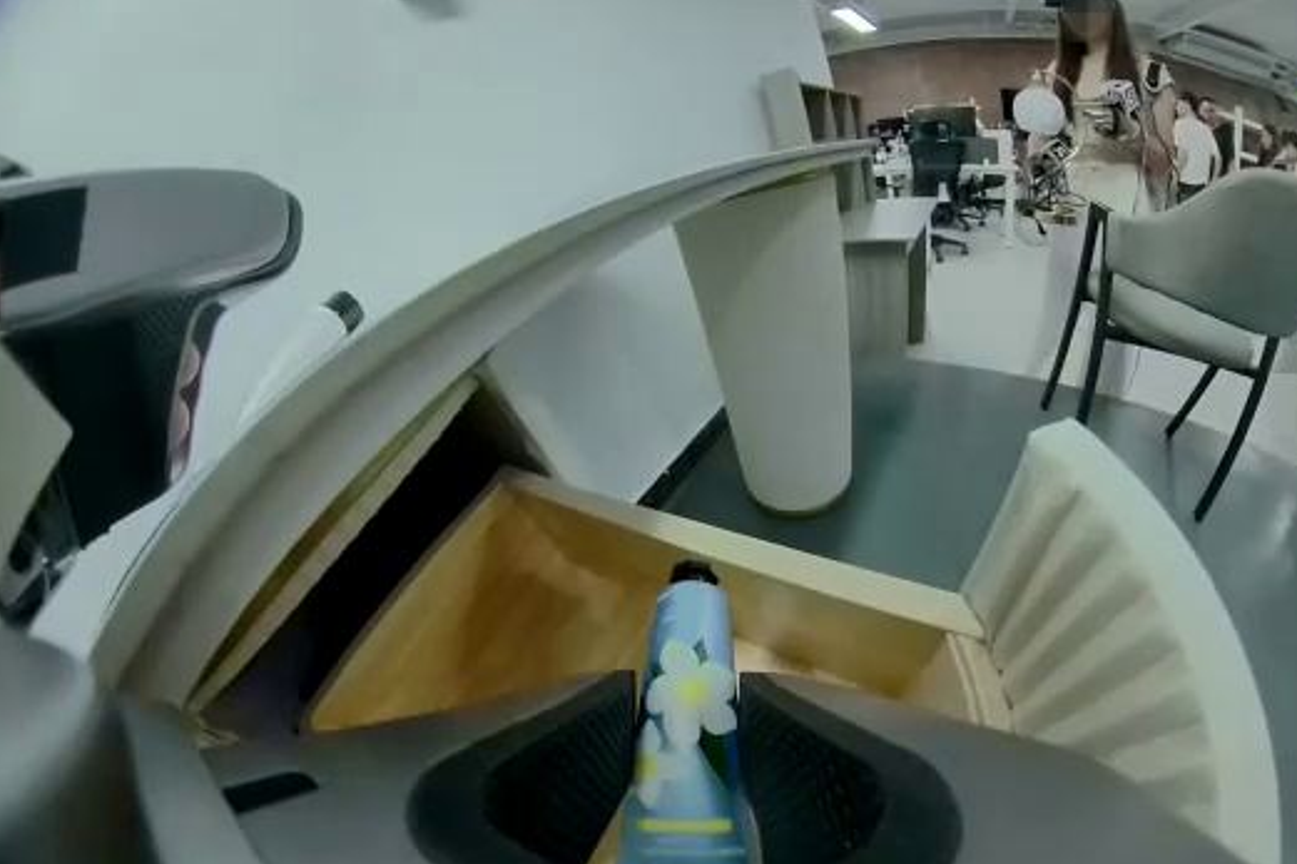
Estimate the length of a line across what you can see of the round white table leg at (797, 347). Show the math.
Real size ≈ 25.5 cm
Edge pixels: (717, 371), (846, 334)
Size in pixels = √((846 - 717)² + (371 - 334)²) = 134 px
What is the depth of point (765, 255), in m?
0.52
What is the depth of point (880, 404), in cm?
113.3
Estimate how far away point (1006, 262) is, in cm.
218.6
